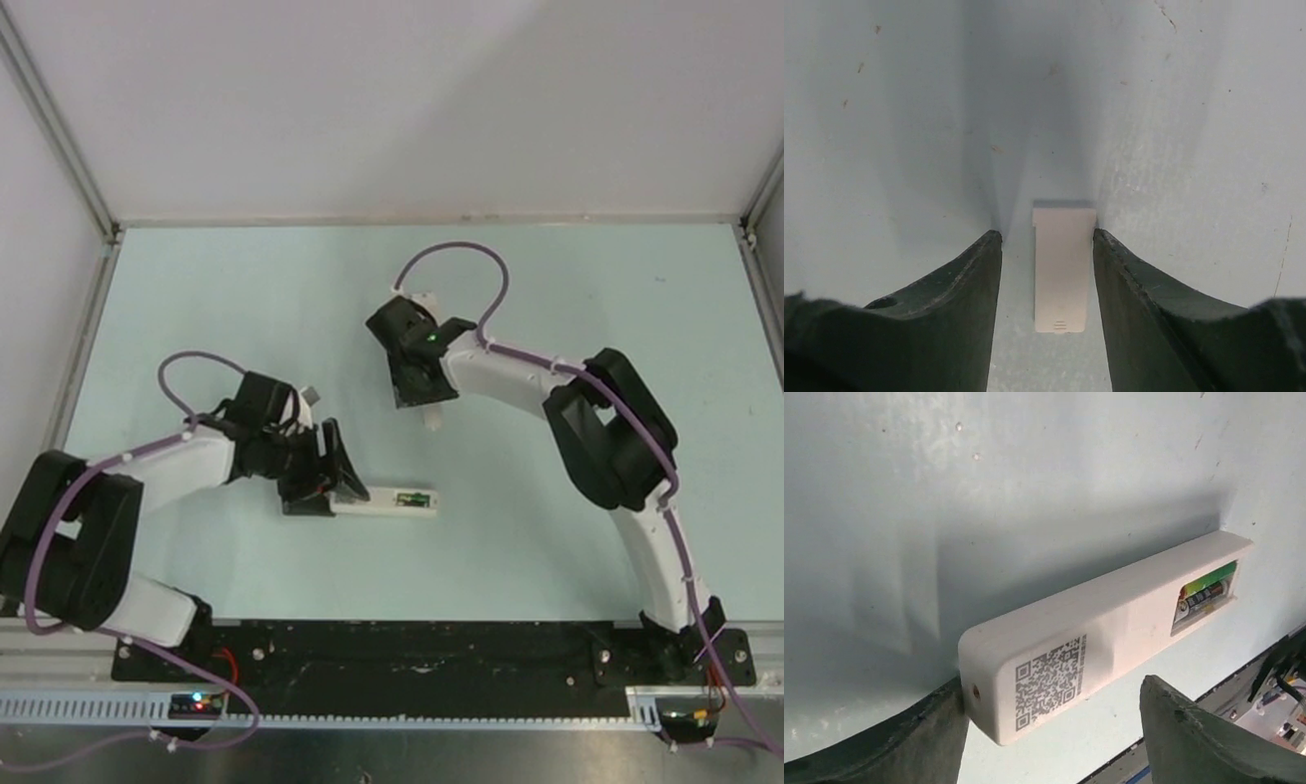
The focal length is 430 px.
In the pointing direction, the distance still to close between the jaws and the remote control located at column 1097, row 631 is 0.8 cm.
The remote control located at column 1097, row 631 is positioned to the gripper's right.
